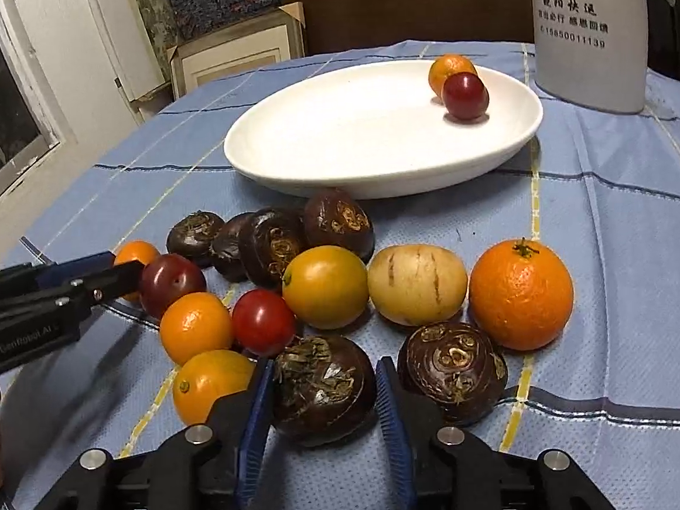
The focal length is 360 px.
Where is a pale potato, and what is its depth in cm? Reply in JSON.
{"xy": [416, 282], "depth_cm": 13.0}
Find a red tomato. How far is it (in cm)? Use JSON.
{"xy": [263, 320], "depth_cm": 15.0}
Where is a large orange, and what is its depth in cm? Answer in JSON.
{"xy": [520, 285], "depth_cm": 11.8}
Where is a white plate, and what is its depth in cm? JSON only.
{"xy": [364, 129], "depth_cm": 29.6}
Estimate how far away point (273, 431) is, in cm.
13.7
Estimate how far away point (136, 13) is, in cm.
106.0
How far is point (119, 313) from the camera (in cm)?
21.5
